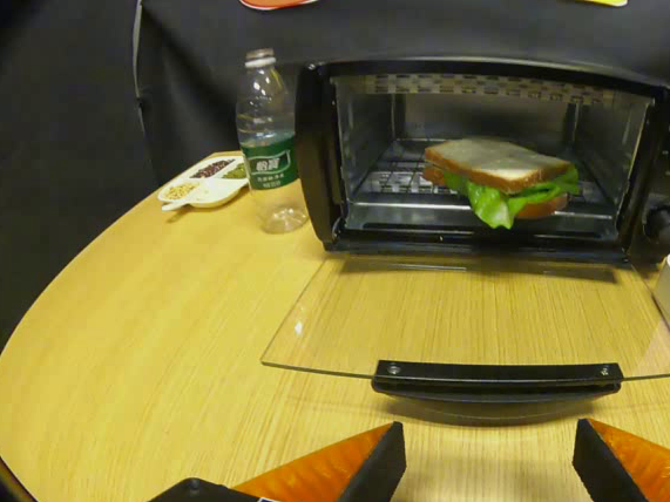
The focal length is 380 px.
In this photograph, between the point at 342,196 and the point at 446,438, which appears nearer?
the point at 446,438

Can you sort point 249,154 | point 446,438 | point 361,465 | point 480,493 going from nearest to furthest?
point 361,465 < point 480,493 < point 446,438 < point 249,154

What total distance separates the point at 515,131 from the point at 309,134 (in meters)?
0.324

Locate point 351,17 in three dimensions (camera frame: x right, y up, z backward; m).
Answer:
(-0.027, 0.472, -0.565)

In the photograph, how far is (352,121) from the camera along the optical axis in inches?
12.51

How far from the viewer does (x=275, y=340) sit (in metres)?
0.282

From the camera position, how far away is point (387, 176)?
1.263 feet

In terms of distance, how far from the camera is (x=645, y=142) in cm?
19.2

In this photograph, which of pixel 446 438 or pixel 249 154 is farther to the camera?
pixel 249 154

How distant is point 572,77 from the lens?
19.0 centimetres

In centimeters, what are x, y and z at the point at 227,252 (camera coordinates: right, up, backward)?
(-12.2, -0.1, -40.4)

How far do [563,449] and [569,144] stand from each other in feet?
1.358

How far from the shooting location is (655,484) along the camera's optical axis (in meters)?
0.056

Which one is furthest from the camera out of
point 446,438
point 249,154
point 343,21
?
point 343,21

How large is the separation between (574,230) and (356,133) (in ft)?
0.720

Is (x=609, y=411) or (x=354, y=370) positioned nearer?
(x=609, y=411)

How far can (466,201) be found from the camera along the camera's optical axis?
0.315 metres

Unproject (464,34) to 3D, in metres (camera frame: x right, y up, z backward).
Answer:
(0.171, 0.425, -0.520)

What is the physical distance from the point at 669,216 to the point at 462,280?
0.185m

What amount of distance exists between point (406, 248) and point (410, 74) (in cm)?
16.0

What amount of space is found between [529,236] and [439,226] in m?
0.078

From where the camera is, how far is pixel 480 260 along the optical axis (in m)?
0.311

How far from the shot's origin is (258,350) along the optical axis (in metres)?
0.276
